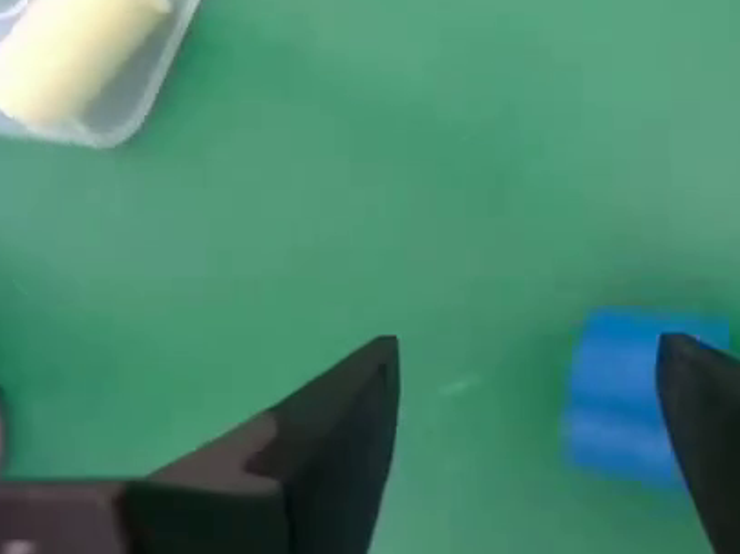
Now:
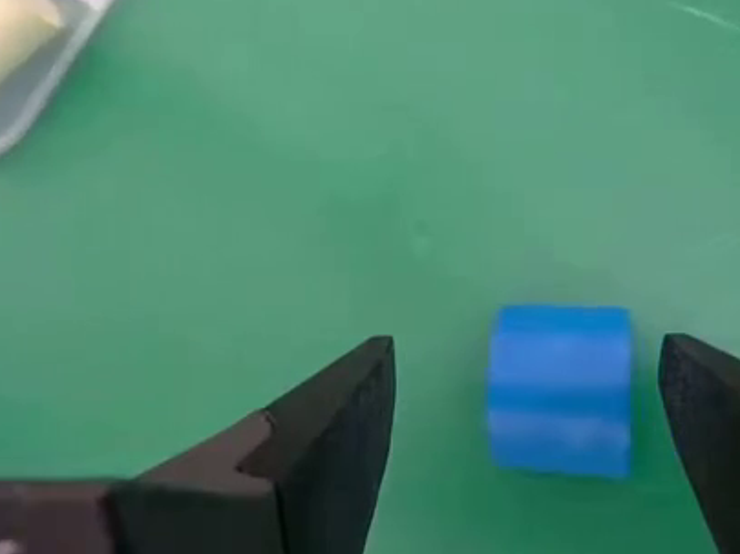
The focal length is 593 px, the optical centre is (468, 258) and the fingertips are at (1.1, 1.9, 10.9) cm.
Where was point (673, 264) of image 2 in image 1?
out of view
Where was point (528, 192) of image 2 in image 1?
[651, 162]
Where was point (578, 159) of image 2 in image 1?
[707, 124]
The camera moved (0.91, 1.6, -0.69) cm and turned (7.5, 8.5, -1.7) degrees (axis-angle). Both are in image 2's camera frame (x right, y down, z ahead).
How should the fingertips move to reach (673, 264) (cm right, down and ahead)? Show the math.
Same point in image 1: out of view, so can't triangulate
Depth ≈ 14.6 cm
Right of the camera = (x − centre x) × depth ÷ focal length = (673 − 468) × 14.6 ÷ 593 = 5.0 cm
Down from the camera = (y − centre y) × depth ÷ focal length = (264 − 258) × 14.6 ÷ 593 = 0.1 cm
From the fingertips = (right, down, depth) − fingertips = (5.0, 0.1, 14.6) − (1.1, 1.9, 10.9) = (3.9, -1.8, 3.7) cm
Would closing now pinch that exact spot? no
